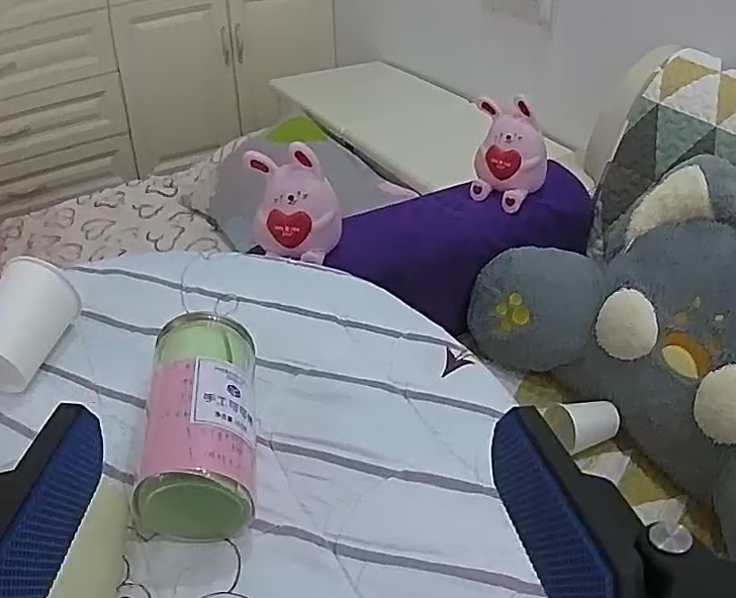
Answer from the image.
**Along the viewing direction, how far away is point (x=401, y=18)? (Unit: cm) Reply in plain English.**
The depth of point (x=401, y=18) is 173.6 centimeters.

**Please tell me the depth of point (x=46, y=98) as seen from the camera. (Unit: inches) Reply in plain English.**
The depth of point (x=46, y=98) is 67.9 inches.

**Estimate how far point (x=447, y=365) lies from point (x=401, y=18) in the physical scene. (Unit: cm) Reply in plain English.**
A string stretched from point (x=401, y=18) to point (x=447, y=365) would measure 156.7 centimeters.

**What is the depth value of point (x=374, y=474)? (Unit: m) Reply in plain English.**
Point (x=374, y=474) sits 0.366 meters from the camera.

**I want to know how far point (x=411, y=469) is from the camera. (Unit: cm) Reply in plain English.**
From the viewpoint of this photo, point (x=411, y=469) is 36.9 centimeters away.

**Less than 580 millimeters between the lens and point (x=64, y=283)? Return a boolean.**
True

